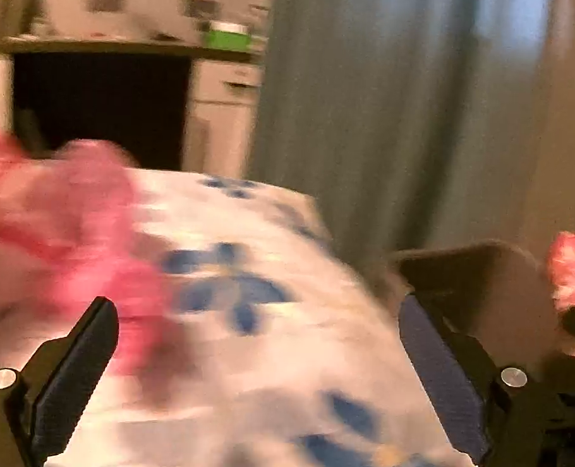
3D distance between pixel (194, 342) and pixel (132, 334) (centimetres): 5.2
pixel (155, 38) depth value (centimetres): 157.5
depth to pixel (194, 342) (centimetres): 21.5
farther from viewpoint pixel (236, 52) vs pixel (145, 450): pixel (236, 52)
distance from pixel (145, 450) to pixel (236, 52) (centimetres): 130.3
